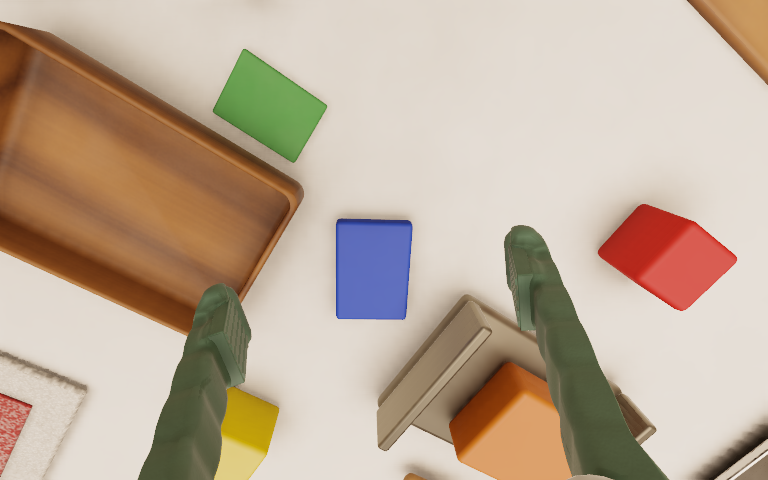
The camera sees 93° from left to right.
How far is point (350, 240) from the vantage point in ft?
0.852

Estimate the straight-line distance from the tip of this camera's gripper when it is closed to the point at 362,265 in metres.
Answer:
0.092

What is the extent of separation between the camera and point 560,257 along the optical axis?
286 millimetres

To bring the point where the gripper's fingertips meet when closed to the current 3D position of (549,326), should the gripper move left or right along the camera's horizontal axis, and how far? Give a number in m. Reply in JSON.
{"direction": "right", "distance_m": 0.054}

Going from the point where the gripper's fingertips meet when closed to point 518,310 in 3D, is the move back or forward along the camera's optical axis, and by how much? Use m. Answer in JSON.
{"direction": "back", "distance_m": 0.035}

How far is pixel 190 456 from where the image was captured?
3.60 inches

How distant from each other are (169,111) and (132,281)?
0.128 metres

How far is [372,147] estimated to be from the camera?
9.82 inches

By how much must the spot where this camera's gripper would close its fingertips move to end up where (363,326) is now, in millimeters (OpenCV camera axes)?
(-12, 50, 124)

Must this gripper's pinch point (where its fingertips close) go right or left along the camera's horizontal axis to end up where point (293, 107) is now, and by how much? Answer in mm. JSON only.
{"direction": "left", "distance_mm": 53}

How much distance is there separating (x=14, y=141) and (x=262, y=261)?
17.3 centimetres

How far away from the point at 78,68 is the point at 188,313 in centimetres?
16.4

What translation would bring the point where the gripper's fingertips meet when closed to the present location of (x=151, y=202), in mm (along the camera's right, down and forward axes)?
(-154, -47, 74)

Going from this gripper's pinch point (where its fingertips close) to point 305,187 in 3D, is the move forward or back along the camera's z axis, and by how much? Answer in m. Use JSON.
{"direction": "forward", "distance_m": 0.081}

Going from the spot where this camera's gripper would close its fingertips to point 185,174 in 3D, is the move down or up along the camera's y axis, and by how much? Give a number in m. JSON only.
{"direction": "up", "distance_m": 0.065}

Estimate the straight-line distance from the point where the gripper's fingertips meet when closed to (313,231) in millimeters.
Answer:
108

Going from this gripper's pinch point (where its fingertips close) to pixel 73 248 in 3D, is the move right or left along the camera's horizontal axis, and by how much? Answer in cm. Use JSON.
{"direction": "left", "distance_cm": 21.3}

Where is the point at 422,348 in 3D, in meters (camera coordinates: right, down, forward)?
(0.032, 0.089, 0.298)

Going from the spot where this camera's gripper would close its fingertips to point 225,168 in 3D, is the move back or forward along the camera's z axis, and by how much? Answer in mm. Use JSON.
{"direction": "forward", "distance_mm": 68}

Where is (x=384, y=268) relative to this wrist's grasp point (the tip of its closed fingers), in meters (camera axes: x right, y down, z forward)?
(0.005, 0.000, 0.093)
